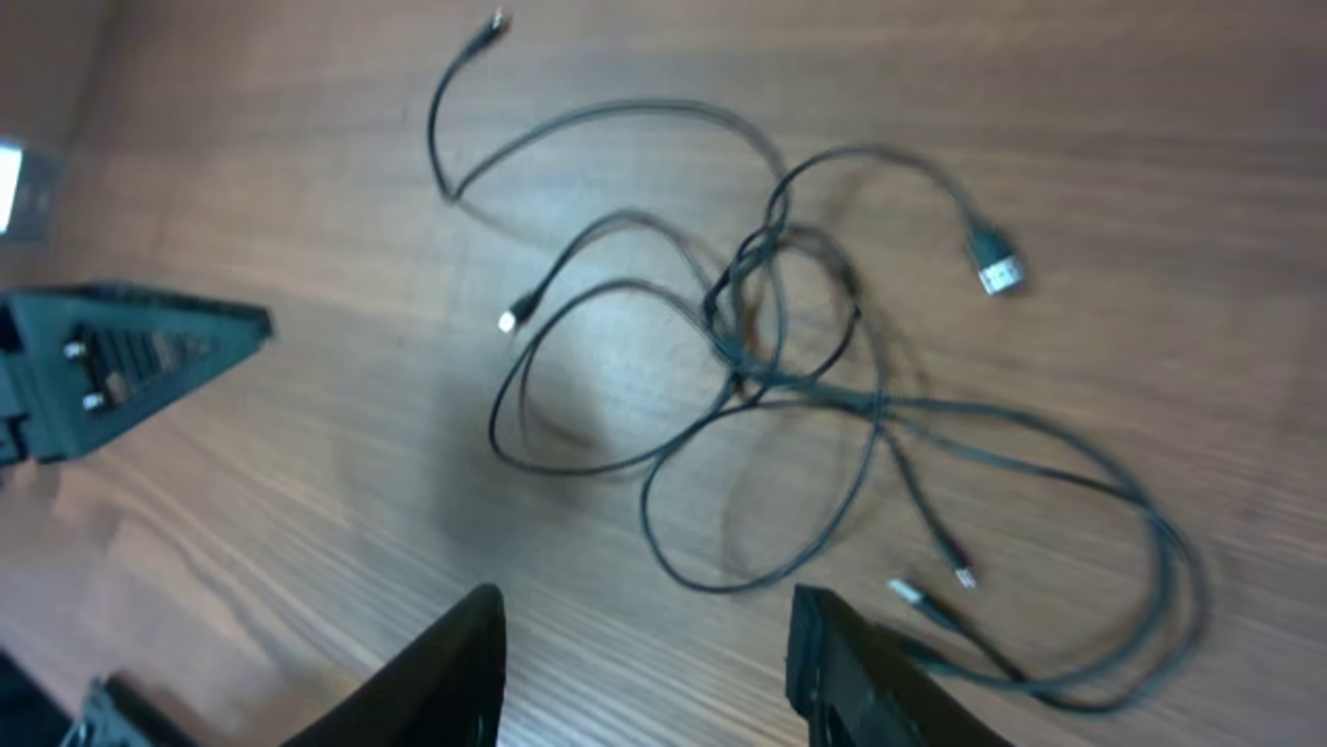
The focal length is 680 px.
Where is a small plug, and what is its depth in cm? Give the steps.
Pixel: (992, 252)
Edge pixels: (977, 226), (1009, 289)
Apparent span = sqrt((1009 - 977)^2 + (289 - 226)^2) = 71 px
Actual span ≈ 3.4 cm
Depth = focal length * actual span / apparent span = 680 * 3.4 / 71 = 32.6 cm
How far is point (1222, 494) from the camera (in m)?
0.260
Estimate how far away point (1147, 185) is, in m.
0.289
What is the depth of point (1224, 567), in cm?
25.7
